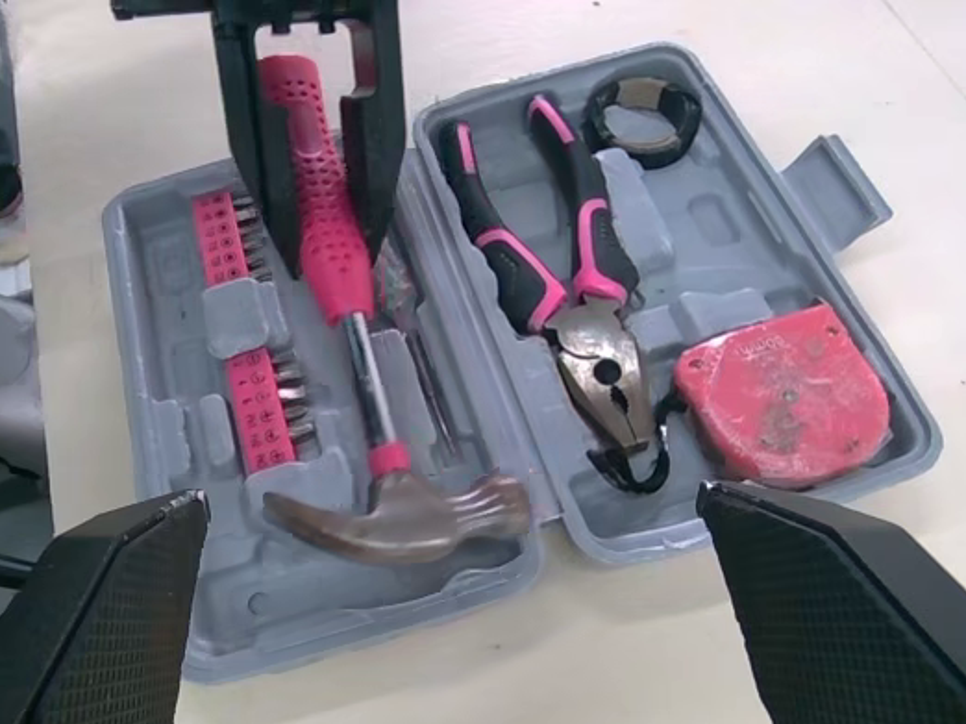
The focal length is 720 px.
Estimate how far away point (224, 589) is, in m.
0.226
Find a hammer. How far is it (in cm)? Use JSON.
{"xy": [411, 526], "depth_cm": 19.7}
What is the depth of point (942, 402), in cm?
23.5
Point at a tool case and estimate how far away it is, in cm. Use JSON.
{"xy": [733, 239], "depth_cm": 25.8}
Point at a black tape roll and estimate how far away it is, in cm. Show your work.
Location: (637, 93)
Opposite edges: (590, 102), (693, 137)
Span in pixels = √((693 − 590)² + (137 − 102)²) = 109 px
Physical span ≈ 4.2 cm
Distance = focal length × physical span / span in pixels = 720 × 4.2 / 109 = 27.7 cm
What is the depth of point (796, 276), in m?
0.246
